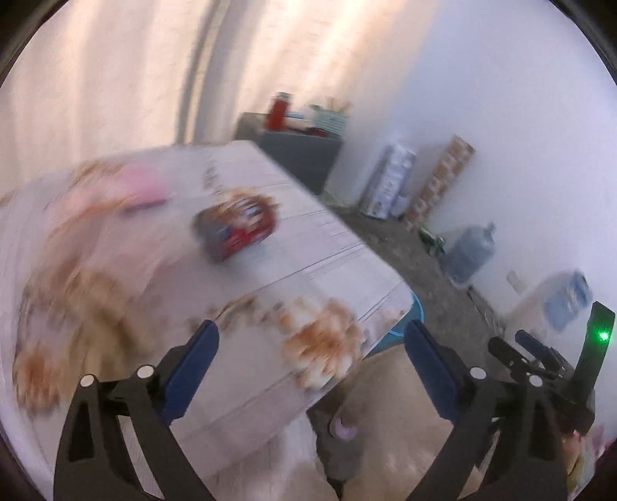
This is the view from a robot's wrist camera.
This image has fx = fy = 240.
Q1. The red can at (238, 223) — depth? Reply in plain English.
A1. From where the picture was taken, the red can at (238, 223) is about 25.4 cm away.

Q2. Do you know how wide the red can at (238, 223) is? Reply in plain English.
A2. The estimated width of the red can at (238, 223) is 5.8 cm.

